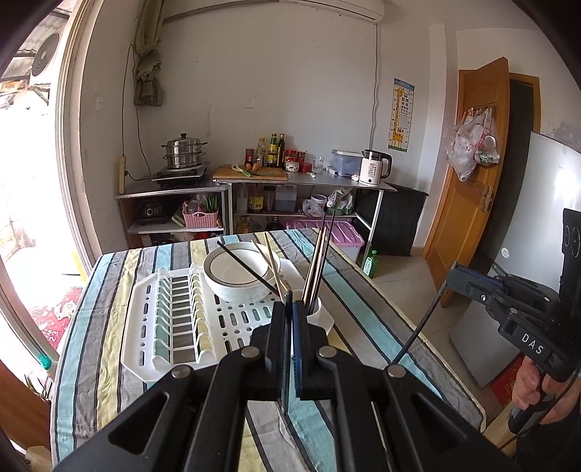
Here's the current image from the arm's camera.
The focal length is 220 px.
<question>Compute the depth of pixel [162, 134] in camera coordinates. I need it in m.</question>
<answer>1.17 m</answer>
<question>What depth would a depth sensor at the camera report for pixel [404, 86]? I need it in m.</question>
<answer>1.24 m</answer>
<question>Depth estimate for pixel [269, 329], please. I need it in m.</question>
<answer>0.09 m</answer>
<question>Find the distance between pixel [269, 329] and pixel [420, 168]. I need it in m.</question>
<answer>2.05 m</answer>
<question>Of pixel [454, 226] and pixel [420, 168], which one is farther from the camera?</question>
<answer>Pixel [420, 168]</answer>
<question>Based on this photo, what's the distance between pixel [162, 134] and pixel [433, 92]? I need it in m.</question>
<answer>2.13 m</answer>
<question>How far away from the viewer does pixel [328, 204] sit? I need it in m.</question>
<answer>1.50 m</answer>
<question>From the camera, how far is pixel [433, 92]? I need it in m.</question>
<answer>1.21 m</answer>
